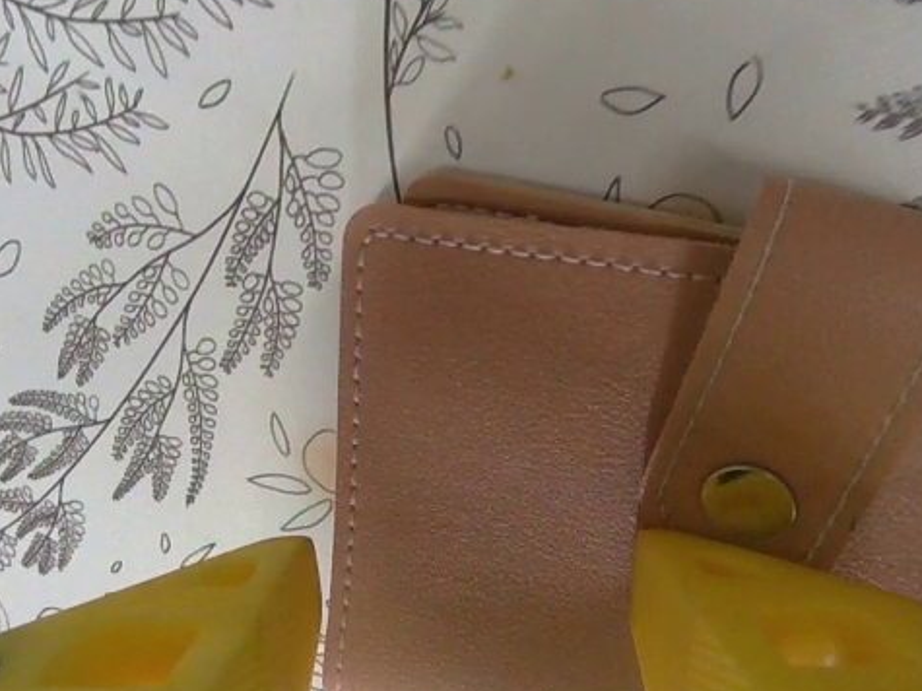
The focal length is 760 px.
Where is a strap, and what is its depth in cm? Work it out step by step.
Location: (847, 292)
Endpoints: (705, 332), (915, 419)
Apparent span = √((915 − 705)² + (419 − 332)²) = 227 px
Actual span ≈ 2.2 cm
Distance = focal length × actual span ÷ apparent span = 760 × 2.2 ÷ 227 = 7.4 cm
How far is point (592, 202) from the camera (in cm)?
8.8
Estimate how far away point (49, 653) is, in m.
0.07
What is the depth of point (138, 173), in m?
0.11
